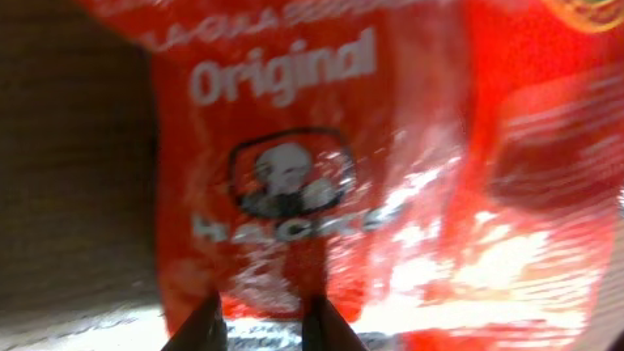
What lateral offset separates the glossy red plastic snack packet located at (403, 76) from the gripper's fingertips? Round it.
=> Around 3 cm right.
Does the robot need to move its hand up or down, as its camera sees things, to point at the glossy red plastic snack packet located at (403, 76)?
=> I'd say up.
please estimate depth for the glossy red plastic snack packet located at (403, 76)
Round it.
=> I'd estimate 8 cm.
